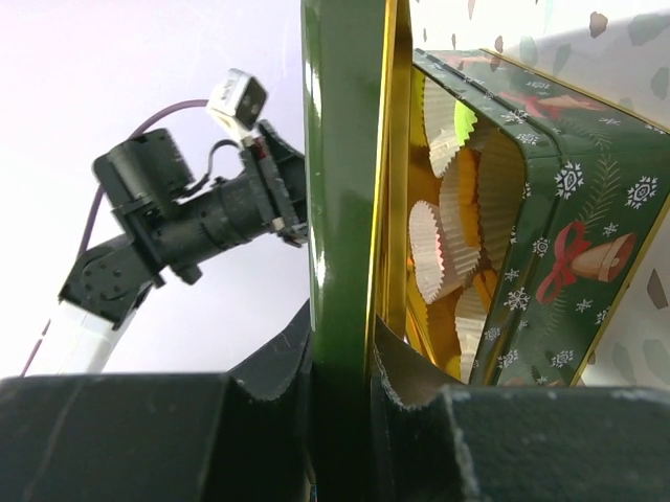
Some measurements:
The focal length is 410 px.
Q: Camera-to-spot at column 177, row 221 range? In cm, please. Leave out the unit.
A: 36.2
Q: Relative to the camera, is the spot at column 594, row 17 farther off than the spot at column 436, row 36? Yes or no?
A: no
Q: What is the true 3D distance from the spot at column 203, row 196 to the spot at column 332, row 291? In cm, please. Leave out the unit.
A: 31.3
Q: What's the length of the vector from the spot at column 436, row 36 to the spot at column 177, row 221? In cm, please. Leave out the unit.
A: 26.4
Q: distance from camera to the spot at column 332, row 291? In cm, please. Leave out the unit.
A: 8.2
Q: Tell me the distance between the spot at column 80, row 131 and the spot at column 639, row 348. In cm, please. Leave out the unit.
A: 64.3
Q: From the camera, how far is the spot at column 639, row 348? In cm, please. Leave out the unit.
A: 15.2
